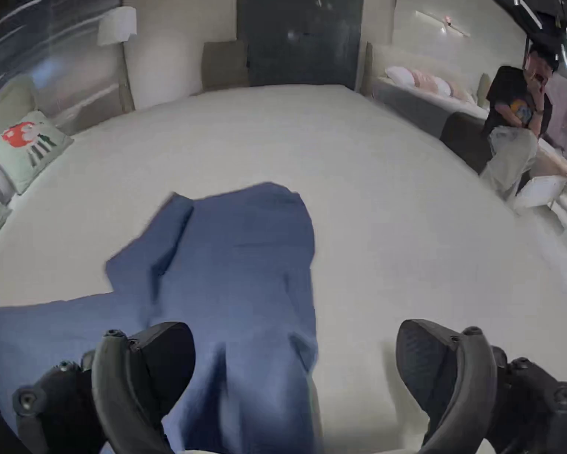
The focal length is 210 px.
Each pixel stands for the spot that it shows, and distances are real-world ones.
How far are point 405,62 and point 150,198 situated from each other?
2942mm

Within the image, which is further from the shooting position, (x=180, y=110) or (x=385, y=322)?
(x=180, y=110)

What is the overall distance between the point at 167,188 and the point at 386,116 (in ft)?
1.984

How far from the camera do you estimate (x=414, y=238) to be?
0.650ft

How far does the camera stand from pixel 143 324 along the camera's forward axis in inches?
6.62

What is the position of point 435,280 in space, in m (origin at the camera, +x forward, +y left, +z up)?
(0.160, -0.143, -0.052)

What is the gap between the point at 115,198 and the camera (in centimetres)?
26.3

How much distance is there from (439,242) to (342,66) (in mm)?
2726

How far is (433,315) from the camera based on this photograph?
0.451 ft

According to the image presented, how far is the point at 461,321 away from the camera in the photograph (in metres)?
0.128

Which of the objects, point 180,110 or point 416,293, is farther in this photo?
point 180,110

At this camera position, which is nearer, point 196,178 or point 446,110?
point 196,178

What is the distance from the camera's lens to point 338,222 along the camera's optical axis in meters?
0.218

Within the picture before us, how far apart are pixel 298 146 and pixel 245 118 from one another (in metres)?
0.216

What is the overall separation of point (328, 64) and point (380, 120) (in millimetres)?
2231

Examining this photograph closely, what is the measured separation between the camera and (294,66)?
1.984m

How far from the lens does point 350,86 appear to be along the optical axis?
7.241ft

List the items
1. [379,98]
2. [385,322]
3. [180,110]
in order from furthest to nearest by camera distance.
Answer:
[379,98] → [180,110] → [385,322]

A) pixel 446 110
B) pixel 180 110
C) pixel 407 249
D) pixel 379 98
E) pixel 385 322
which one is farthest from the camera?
pixel 379 98

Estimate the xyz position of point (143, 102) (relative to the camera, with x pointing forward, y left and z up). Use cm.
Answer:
(186.2, 169.8, 144.6)

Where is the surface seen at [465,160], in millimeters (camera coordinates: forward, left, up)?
(970, -1164, 430)

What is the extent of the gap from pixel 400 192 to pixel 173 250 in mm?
281

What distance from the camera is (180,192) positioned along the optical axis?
0.262 metres
